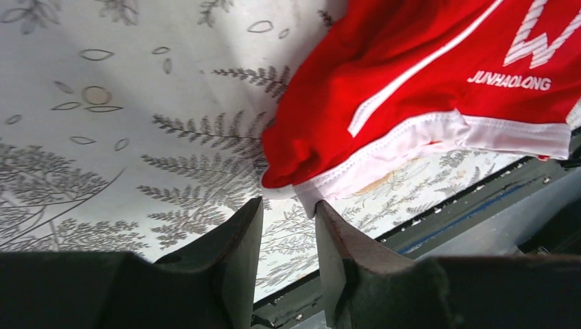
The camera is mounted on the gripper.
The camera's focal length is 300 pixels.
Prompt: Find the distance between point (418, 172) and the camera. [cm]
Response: About 22.6 cm.

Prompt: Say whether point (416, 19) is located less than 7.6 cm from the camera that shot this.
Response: Nope.

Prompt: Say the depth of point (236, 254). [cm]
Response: About 7.8 cm.

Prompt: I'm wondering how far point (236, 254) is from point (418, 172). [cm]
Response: About 18.6 cm.

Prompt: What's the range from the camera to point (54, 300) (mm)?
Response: About 31 mm.

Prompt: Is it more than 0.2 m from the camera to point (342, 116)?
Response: Nope.

